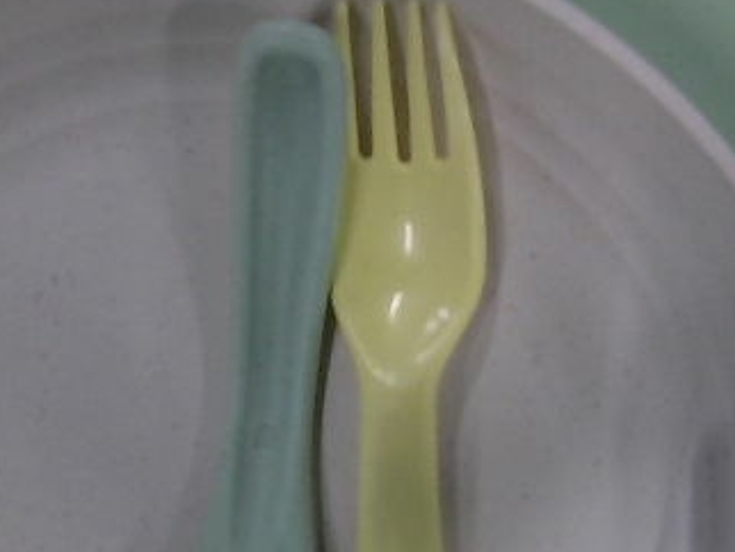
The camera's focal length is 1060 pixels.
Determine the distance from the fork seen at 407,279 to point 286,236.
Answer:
2.0 centimetres
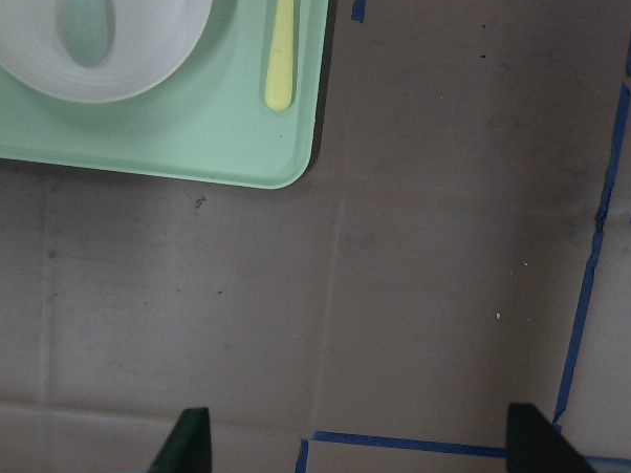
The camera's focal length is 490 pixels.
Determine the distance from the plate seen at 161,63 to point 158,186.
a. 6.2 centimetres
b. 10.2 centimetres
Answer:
b
